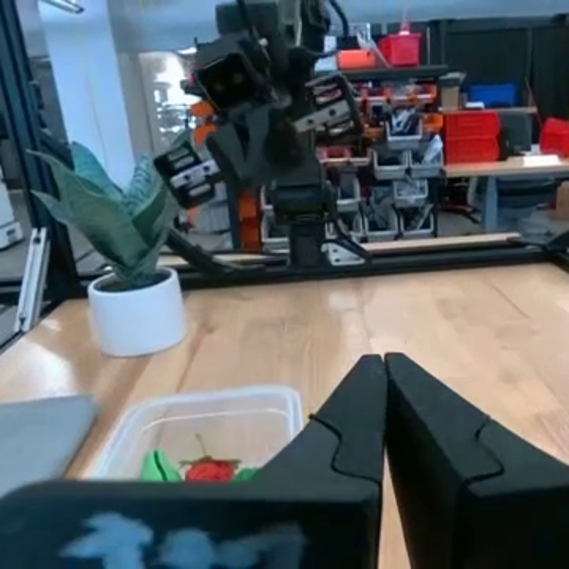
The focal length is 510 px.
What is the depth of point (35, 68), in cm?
65.7
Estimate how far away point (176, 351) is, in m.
0.56
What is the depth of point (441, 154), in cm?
222.8
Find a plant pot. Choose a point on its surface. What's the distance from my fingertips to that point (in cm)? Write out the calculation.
Where the fingertips would meet: pixel (381, 373), depth ≈ 10.9 cm
Plant pot: pixel (136, 316), depth ≈ 53.8 cm
Forward = object depth - fingertip depth = 53.8 - 10.9 = 42.9 cm
Right of the fingertips ≈ -21.6 cm
Down from the fingertips ≈ 1.4 cm
Distance = √(forward² + right² + down²) = √(42.9² + (-21.6)² + 1.4²) = 48.1 cm
